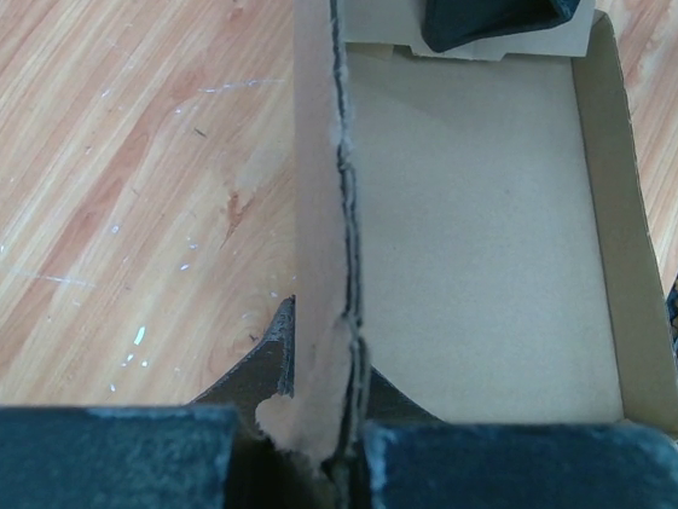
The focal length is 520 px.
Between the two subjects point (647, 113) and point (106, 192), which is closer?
point (106, 192)

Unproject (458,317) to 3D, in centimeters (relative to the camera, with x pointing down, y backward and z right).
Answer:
(2.8, -24.1, 5.4)

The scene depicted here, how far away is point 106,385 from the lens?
9.31 inches

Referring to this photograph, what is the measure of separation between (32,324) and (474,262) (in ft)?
0.693

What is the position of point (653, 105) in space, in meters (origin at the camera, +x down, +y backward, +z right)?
(-0.077, -0.277, 0.163)

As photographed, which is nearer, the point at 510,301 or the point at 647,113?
the point at 510,301

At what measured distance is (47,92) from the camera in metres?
0.265

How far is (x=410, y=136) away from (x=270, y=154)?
7.0cm

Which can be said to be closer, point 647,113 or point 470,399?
point 470,399

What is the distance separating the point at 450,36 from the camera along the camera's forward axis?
0.239 metres

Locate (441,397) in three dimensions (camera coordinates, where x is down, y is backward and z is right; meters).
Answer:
(0.062, -0.231, 0.045)

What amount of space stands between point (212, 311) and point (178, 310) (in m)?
0.016

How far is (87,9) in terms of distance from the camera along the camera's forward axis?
276 millimetres

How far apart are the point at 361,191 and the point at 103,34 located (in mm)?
166

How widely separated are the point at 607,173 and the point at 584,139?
0.076 ft

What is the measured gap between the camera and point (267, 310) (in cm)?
24.7

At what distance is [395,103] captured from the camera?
0.856 ft

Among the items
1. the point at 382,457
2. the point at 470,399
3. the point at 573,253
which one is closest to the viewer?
the point at 382,457

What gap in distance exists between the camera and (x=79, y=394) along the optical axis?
235 millimetres

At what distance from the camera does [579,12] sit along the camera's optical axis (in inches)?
9.62

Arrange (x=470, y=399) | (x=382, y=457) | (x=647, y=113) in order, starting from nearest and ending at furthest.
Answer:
(x=382, y=457), (x=470, y=399), (x=647, y=113)

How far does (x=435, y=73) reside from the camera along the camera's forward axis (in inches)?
10.49

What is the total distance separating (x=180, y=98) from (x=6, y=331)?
0.143 meters
